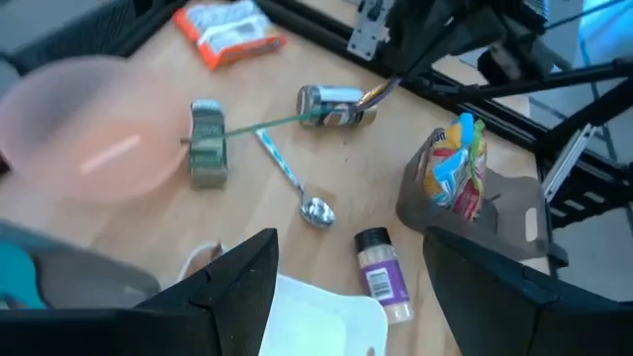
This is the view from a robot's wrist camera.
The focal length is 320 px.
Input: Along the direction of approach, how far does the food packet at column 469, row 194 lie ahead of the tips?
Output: 26.4 cm
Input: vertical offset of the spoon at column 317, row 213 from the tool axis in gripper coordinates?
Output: 12.2 cm down
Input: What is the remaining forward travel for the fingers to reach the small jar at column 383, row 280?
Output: 21.0 cm
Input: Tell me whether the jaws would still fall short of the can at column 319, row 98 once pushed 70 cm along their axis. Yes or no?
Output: No
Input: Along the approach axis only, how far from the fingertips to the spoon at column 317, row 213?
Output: 27.4 cm
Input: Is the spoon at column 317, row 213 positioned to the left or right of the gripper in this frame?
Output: Left
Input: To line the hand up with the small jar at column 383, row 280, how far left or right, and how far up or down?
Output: 6.3 cm to the right; 17.6 cm down
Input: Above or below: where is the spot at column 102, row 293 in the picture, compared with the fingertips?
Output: Below
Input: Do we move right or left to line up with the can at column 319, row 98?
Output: Left
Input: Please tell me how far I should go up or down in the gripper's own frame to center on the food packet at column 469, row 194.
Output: 9.2 cm down
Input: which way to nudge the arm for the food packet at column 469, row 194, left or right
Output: Right
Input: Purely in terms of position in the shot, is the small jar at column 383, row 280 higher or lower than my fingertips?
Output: Lower
